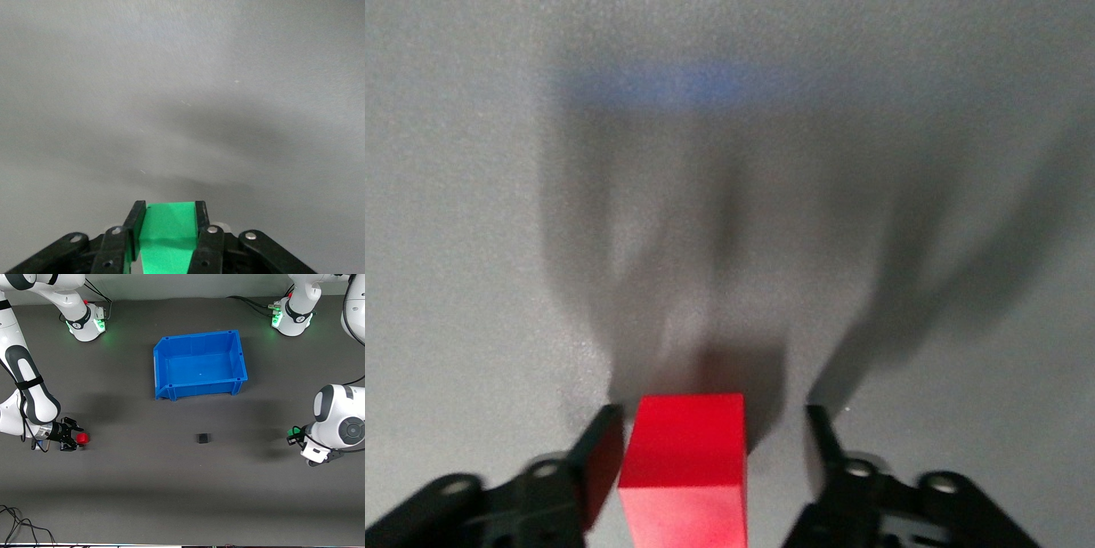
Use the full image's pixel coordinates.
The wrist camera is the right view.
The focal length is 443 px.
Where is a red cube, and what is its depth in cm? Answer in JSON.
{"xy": [686, 465], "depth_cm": 11.7}
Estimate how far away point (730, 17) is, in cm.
9.4
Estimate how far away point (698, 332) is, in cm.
13.5
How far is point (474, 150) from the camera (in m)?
0.110
